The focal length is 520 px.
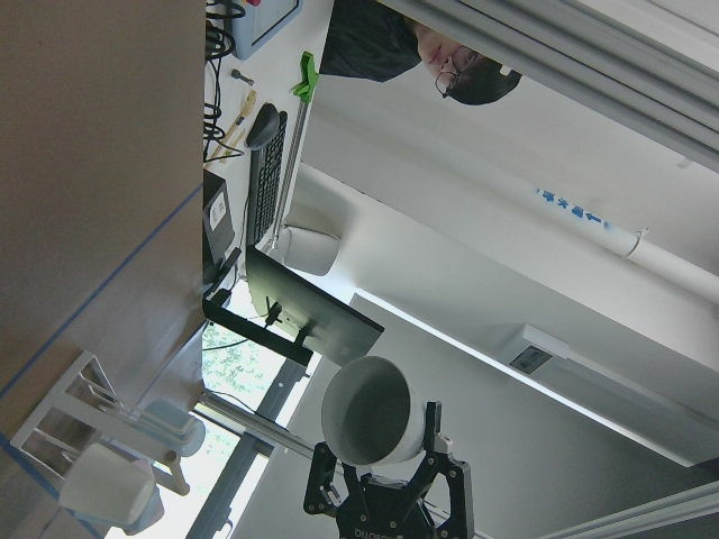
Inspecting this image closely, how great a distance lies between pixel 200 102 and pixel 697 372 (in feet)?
8.296

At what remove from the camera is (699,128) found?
0.418 metres

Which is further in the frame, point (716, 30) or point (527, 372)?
point (527, 372)

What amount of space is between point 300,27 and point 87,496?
940 mm

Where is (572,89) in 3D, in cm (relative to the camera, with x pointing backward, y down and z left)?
(-43.7, -15.4, -17.8)

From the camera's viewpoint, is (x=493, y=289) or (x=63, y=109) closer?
(x=63, y=109)

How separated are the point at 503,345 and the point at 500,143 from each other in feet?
3.475

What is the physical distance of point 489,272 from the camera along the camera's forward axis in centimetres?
243.3

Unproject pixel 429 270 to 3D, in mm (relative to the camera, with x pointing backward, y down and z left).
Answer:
(-2590, -12, -345)

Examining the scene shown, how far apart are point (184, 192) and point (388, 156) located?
6.252 ft

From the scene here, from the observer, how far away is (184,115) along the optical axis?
2.048 ft

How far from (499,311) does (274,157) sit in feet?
5.415

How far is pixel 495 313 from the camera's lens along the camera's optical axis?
8.619 feet

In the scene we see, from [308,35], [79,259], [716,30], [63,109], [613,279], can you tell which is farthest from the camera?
[613,279]

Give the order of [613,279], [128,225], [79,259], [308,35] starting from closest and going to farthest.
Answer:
[79,259] < [128,225] < [308,35] < [613,279]

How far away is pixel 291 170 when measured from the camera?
5.042ft

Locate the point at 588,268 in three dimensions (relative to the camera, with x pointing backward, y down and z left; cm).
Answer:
(-244.4, -1.7, -106.7)

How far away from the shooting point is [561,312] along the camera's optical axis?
2437 millimetres

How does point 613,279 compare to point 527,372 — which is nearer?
point 613,279

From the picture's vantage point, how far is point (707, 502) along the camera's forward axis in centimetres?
77.3

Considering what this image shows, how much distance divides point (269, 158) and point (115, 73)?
80.5 cm

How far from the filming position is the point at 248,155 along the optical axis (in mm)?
1189

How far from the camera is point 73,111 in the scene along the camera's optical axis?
446mm
